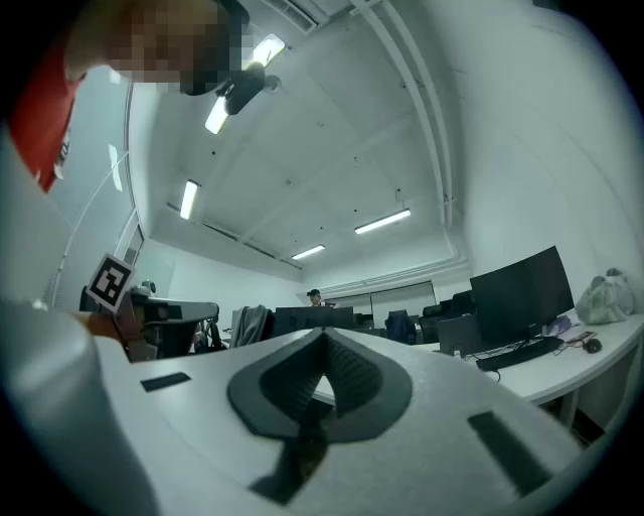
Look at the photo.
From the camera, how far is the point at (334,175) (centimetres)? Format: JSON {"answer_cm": 253.9}
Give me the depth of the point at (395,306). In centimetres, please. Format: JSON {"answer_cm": 362.6}
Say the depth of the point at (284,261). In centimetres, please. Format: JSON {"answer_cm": 560.0}
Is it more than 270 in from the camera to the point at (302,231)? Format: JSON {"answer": false}
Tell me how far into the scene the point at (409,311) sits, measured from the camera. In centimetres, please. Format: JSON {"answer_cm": 337.5}
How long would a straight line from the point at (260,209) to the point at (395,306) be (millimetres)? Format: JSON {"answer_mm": 4151}
